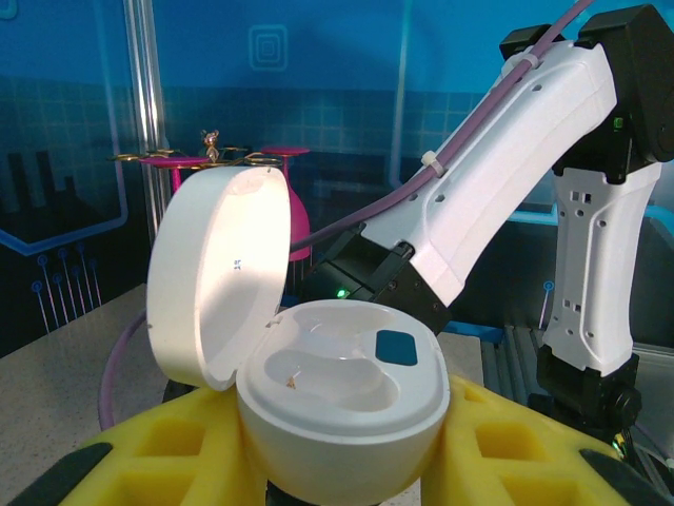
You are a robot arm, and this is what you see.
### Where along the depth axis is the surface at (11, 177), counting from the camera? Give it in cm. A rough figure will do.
about 60 cm

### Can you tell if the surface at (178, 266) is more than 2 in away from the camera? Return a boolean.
true

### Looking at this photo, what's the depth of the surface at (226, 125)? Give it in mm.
about 801 mm

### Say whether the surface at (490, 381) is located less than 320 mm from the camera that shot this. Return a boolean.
false

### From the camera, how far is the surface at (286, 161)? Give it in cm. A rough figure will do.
about 63 cm

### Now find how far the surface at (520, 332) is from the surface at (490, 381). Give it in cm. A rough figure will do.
about 16 cm

